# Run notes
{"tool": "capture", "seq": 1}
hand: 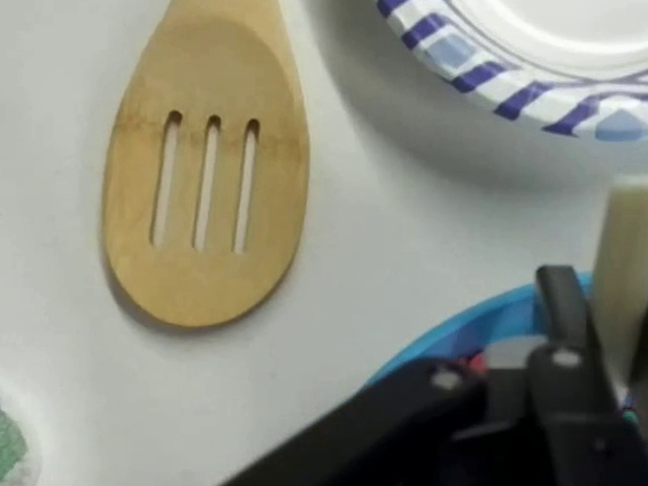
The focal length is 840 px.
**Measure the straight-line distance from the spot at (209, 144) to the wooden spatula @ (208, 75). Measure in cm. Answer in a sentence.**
The vector from the spot at (209, 144) to the wooden spatula @ (208, 75) has a length of 2 centimeters.

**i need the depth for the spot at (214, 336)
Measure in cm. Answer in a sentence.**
Along the camera's viewing axis, the spot at (214, 336) is 26 centimeters out.

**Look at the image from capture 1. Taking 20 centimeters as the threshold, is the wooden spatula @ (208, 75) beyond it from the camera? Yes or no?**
Yes.

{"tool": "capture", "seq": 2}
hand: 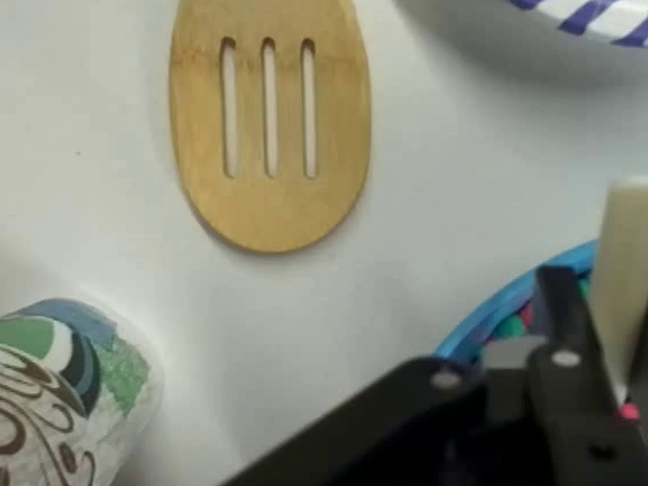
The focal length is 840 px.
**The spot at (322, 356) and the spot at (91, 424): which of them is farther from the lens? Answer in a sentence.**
Of the spot at (322, 356) and the spot at (91, 424), the more remote from the camera is the spot at (322, 356).

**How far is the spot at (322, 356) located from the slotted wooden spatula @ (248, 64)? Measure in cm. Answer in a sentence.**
Going straight from the spot at (322, 356) to the slotted wooden spatula @ (248, 64) covers 9 centimeters.

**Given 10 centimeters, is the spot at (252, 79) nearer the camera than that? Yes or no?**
No.

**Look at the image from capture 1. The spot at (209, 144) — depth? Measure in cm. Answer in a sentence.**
Along the camera's viewing axis, the spot at (209, 144) is 27 centimeters out.

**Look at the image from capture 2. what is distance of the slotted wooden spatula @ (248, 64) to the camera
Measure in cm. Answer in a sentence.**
The distance between the lens and the slotted wooden spatula @ (248, 64) is 25 centimeters.

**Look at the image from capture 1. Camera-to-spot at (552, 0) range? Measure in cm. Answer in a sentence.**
Relative to the camera, the spot at (552, 0) sits at a depth of 25 centimeters.

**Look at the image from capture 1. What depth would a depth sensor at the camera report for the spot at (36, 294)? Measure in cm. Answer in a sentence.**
The image puts the spot at (36, 294) at a depth of 27 centimeters.

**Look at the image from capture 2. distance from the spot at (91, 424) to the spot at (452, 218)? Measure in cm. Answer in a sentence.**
The distance of the spot at (91, 424) from the spot at (452, 218) is about 12 centimeters.

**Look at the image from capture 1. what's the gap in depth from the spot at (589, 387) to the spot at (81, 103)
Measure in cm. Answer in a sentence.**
The additional distance from the camera to the spot at (81, 103), beyond the spot at (589, 387), is 16 centimeters.

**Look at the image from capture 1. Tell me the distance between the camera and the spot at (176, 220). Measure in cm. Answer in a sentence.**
The camera sees the spot at (176, 220) at a depth of 26 centimeters.

